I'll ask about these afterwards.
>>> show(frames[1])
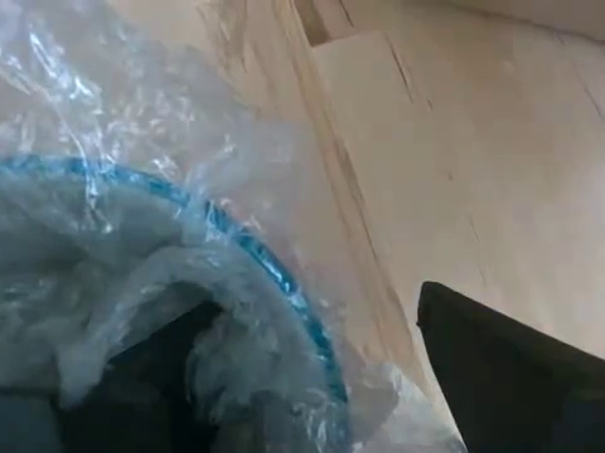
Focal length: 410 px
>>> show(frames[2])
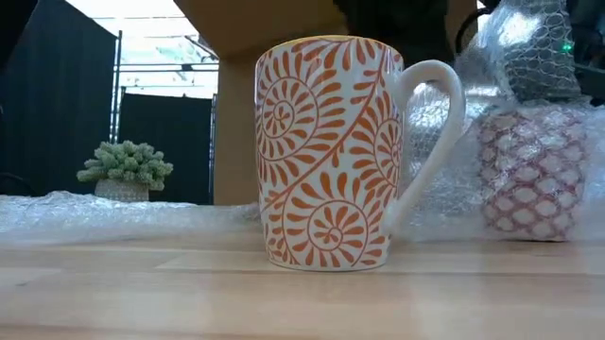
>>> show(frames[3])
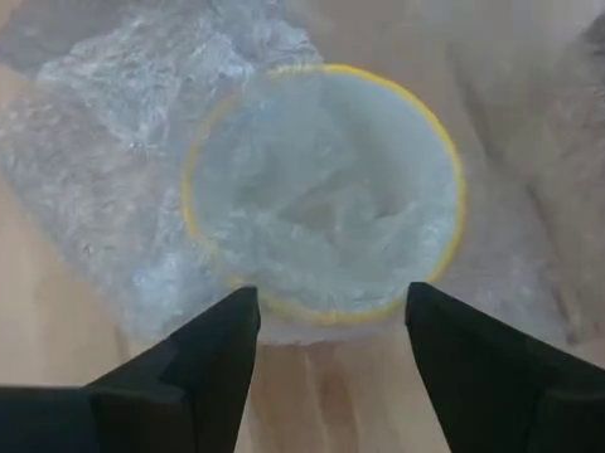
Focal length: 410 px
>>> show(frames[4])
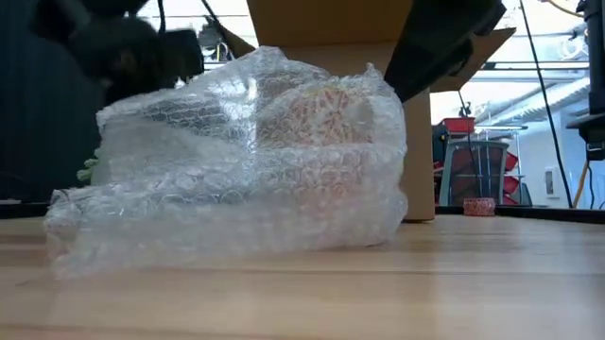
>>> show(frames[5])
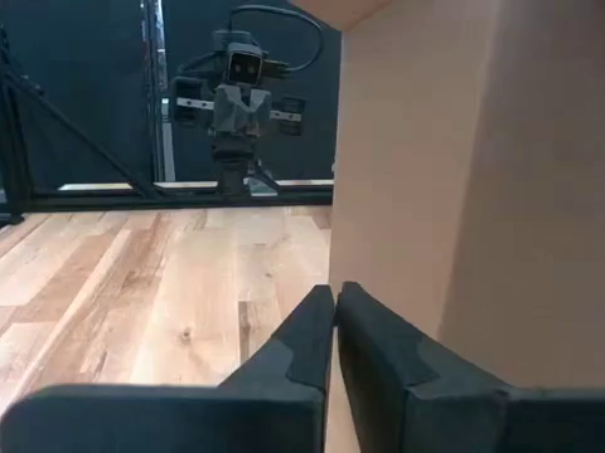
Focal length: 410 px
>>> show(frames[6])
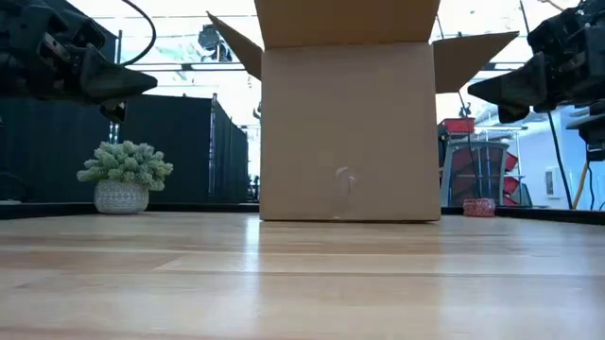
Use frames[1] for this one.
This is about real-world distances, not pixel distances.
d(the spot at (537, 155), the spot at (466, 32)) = 6.0 cm
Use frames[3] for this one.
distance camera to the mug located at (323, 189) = 14.7 cm
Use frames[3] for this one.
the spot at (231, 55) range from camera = 24.4 cm
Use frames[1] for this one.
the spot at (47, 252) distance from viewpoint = 11.7 cm
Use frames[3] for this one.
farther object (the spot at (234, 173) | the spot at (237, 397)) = the spot at (234, 173)
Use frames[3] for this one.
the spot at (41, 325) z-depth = 20.3 cm
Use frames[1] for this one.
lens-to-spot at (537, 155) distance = 17.1 cm
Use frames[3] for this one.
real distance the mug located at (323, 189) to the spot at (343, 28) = 16.9 cm
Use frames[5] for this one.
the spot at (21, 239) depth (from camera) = 58.1 cm
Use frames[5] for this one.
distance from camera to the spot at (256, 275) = 50.0 cm
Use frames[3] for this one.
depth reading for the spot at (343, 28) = 26.8 cm
